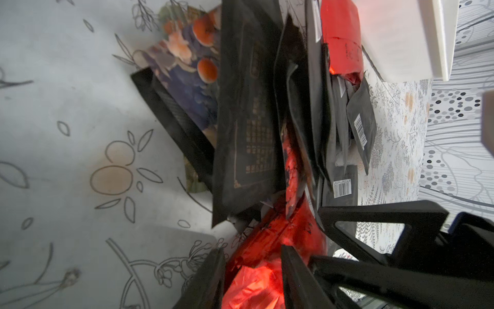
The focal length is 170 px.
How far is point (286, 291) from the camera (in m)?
0.084
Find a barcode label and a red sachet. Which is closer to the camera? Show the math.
Barcode label: at (357, 122), depth ≈ 18.2 cm
Red sachet: at (340, 19), depth ≈ 10.9 cm
Compare the depths: 10.9 < 18.2
Closer to the camera: red sachet
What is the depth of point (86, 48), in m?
0.060
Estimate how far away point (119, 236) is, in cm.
6.9
